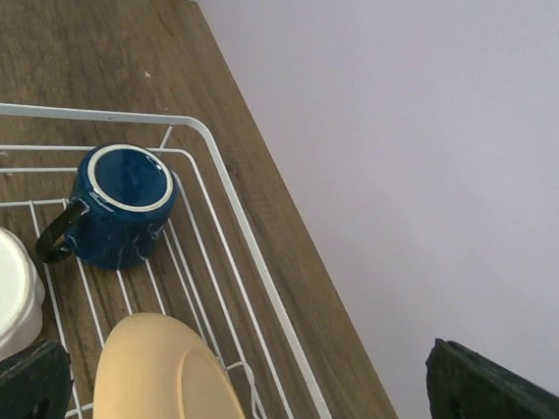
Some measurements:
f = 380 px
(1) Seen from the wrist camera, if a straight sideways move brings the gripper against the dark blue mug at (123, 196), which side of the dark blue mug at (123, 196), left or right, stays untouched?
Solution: left
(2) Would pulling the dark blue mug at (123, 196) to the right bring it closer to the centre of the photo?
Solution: yes
